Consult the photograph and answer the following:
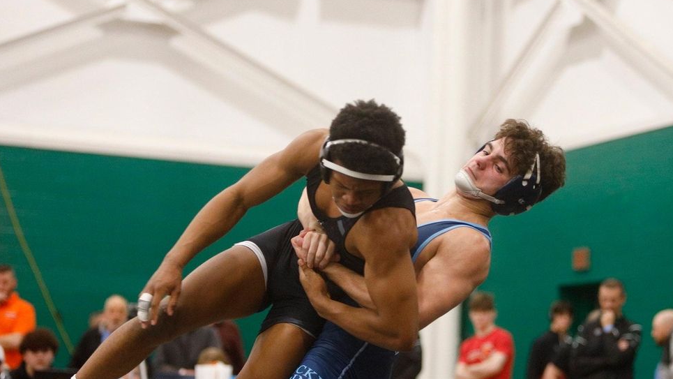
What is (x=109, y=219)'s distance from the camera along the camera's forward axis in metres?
12.1

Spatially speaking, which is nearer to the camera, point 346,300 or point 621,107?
point 346,300

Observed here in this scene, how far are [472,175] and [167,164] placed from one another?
8430 mm

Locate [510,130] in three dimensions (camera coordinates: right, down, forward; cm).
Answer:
(65, -22, 425)

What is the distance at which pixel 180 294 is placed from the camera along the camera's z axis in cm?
389

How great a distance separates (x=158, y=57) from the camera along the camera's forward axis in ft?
41.3

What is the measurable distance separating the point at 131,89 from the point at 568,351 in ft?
19.1

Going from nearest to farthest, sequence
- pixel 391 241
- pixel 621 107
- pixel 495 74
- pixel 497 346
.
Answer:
pixel 391 241 → pixel 497 346 → pixel 621 107 → pixel 495 74

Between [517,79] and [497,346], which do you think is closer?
[497,346]

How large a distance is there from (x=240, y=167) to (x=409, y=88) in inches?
90.9

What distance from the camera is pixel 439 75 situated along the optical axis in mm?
13242

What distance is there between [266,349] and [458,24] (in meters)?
9.47

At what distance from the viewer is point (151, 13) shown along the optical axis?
1245 cm

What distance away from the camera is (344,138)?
359 centimetres

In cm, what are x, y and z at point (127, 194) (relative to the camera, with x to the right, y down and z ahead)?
(-221, 5, 1216)

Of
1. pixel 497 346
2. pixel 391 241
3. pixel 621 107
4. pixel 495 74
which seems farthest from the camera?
pixel 495 74

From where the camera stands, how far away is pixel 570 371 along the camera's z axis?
28.8 feet

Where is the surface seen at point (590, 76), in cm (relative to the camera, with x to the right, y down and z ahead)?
(266, -118, 1185)

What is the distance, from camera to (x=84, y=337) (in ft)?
29.7

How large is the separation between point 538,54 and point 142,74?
439 cm

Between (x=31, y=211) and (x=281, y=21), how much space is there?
3528mm

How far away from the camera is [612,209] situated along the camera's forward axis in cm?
1110
